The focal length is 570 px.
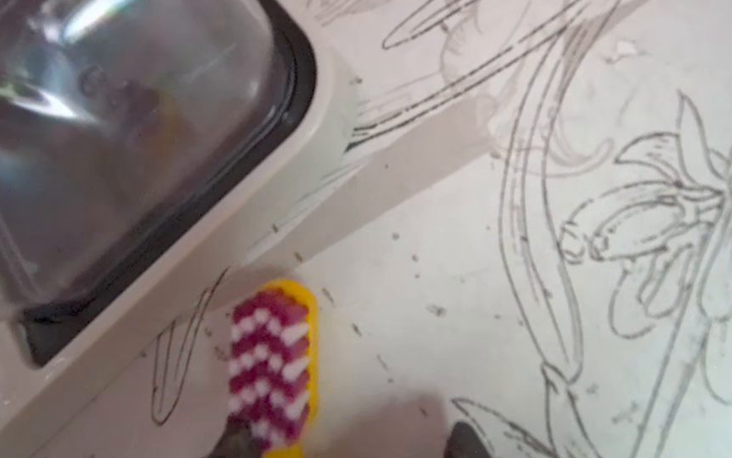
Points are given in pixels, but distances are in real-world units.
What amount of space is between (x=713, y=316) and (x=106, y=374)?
109mm

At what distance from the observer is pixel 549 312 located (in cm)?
10.4

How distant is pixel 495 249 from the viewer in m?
0.106

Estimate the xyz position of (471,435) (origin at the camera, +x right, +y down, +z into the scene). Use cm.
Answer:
(1.6, 2.9, 9.4)

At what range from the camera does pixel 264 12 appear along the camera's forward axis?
0.095 m

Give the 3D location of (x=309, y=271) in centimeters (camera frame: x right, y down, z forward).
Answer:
(-1.1, 0.7, 11.2)

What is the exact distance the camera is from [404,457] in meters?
0.106

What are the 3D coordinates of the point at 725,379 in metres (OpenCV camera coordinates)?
(0.058, 0.022, 0.098)

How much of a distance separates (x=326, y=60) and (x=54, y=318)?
6.3 cm

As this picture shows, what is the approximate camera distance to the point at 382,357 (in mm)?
108

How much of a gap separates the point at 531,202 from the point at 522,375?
0.093 ft

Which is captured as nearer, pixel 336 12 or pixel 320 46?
pixel 320 46

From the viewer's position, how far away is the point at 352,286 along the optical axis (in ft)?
0.362

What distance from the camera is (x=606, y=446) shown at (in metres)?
0.101

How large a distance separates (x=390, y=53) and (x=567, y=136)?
3.8cm

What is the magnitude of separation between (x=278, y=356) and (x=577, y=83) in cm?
7.2

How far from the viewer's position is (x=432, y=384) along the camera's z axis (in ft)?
0.349

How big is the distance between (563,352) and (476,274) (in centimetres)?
1.9

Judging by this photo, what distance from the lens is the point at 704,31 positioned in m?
0.103
